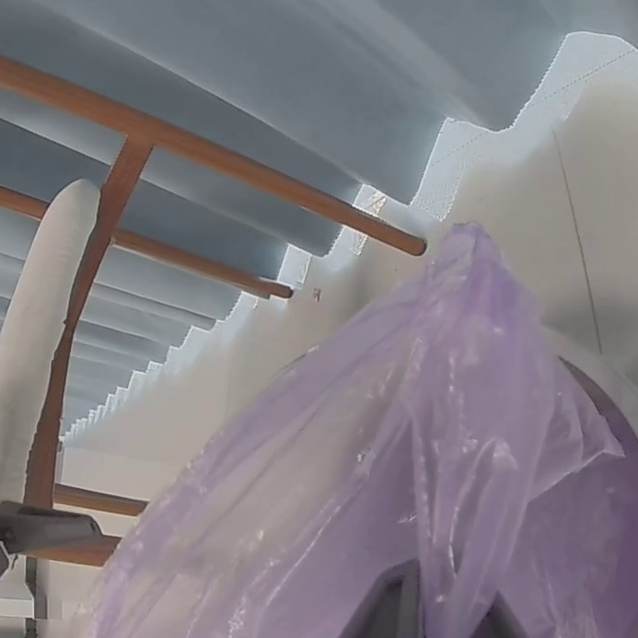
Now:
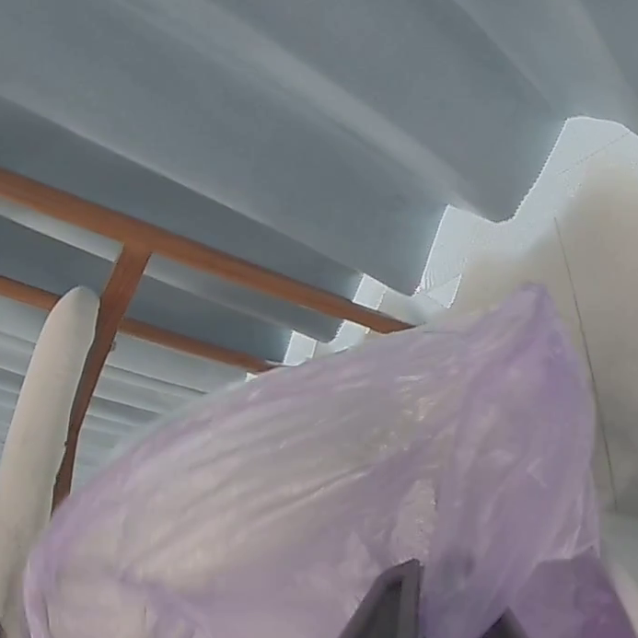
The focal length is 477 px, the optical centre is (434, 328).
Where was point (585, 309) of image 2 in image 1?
[581, 215]
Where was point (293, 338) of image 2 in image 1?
[288, 252]
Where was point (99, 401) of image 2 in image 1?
[90, 321]
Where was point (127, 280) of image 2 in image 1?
[129, 171]
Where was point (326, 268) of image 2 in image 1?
[326, 172]
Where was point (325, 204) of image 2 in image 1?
[327, 108]
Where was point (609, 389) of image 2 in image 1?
[602, 289]
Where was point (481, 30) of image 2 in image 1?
out of view
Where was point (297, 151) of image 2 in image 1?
[302, 54]
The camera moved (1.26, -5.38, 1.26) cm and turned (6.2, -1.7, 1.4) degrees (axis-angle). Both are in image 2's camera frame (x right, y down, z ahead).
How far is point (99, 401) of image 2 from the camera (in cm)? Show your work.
In image 1: (90, 321)
Lens distortion: too large to triangulate
Depth by eye ≈ 101.4 cm
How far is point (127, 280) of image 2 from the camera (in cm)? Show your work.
In image 1: (129, 171)
Lens distortion: too large to triangulate
Depth by eye ≈ 42.2 cm
